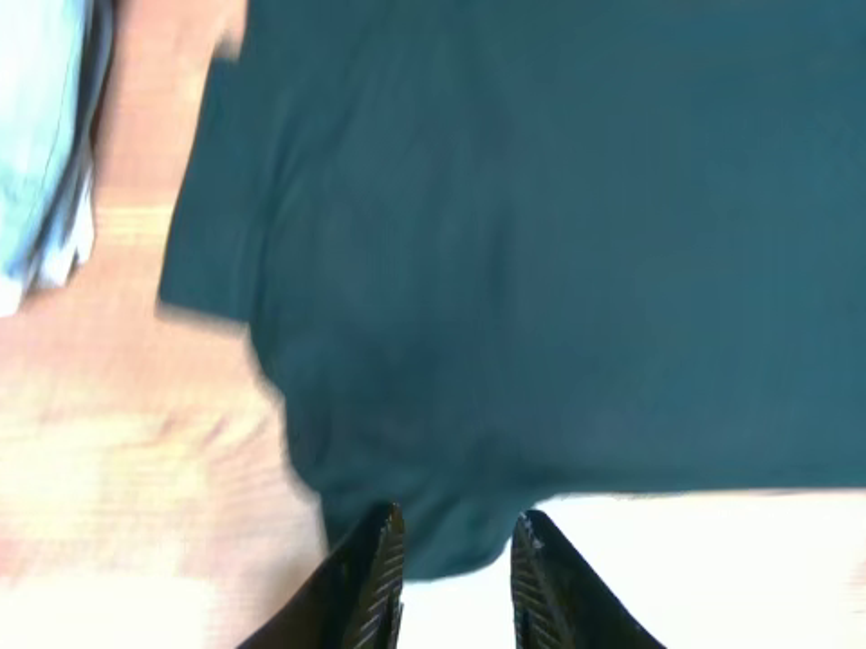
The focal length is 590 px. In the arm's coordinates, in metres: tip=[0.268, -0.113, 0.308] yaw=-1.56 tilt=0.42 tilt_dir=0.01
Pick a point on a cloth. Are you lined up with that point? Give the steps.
Cloth: at (9, 240)
Spot straight below the gripper: (460, 359)
Gap right in the picture ≈ -0.277 m
Gap up in the picture ≈ 0.075 m
Picture right, in the arm's axes = (cos(yaw), sin(yaw)) = (cos(-1.56), sin(-1.56)) = (0.011, -1.000)
Picture up, in the arm's axes = (-sin(yaw), cos(yaw)) = (1.000, 0.011)
Move = gap right × picture right + gap up × picture up = -0.277 × (0.011, -1.000) + 0.075 × (1.000, 0.011) = (0.072, 0.278) m
New position = tip + move = (0.268, -0.113) + (0.072, 0.278) = (0.340, 0.165) m
Distance to move = √(0.072² + 0.278²) = 0.287 m
Lined up (within 0.02 m)? 0.287 ≥ 0.02, so no
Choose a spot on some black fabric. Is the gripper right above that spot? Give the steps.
Black fabric: at (601, 235)
Spot straight below the gripper: (460, 359)
Gap right in the picture ≈ 0.097 m
Gap up in the picture ≈ 0.088 m
Picture right, in the arm's axes = (cos(yaw), sin(yaw)) = (cos(-1.56), sin(-1.56)) = (0.011, -1.000)
Picture up, in the arm's axes = (-sin(yaw), cos(yaw)) = (1.000, 0.011)
Move = gap right × picture right + gap up × picture up = 0.097 × (0.011, -1.000) + 0.088 × (1.000, 0.011) = (0.089, -0.096) m
New position = tip + move = (0.268, -0.113) + (0.089, -0.096) = (0.357, -0.209) m
Distance to move = √(0.089² + (-0.096)²) = 0.131 m
Lined up (within 0.02 m)? 0.131 ≥ 0.02, so no
